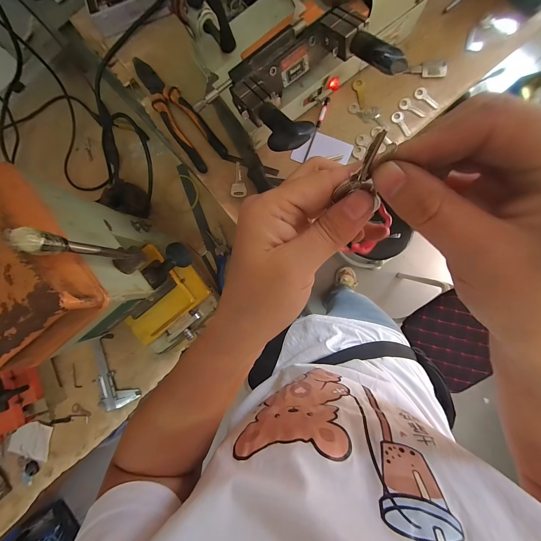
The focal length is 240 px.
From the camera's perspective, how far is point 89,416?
0.531m

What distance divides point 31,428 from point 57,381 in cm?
12.0

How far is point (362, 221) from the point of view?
119mm

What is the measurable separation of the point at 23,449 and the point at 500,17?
3.907 feet

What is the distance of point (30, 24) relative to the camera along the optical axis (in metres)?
0.412

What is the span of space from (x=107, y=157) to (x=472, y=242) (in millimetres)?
627

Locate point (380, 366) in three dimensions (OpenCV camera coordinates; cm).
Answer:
(14.7, 12.8, 32.4)

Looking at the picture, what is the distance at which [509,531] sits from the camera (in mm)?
131

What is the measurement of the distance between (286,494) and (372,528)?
47mm

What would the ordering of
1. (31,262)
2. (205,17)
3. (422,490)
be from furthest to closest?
(205,17) > (31,262) > (422,490)

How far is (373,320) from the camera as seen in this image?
1.601 feet

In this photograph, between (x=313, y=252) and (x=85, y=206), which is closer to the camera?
(x=313, y=252)

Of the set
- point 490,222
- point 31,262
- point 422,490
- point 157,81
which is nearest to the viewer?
point 490,222

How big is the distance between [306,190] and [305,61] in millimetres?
274

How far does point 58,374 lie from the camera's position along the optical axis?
53.0 centimetres

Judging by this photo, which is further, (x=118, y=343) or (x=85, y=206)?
(x=118, y=343)

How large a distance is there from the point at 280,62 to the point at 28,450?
0.878 metres

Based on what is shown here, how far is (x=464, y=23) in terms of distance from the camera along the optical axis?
0.367 meters

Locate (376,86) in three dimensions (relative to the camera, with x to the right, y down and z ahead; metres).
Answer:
(0.164, -0.285, 0.374)

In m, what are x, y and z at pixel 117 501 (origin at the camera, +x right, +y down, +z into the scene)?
(-0.120, 0.182, 0.191)

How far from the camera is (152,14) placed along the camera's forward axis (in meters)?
0.400

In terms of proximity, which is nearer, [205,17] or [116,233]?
[205,17]

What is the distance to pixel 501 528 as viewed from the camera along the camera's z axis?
132mm
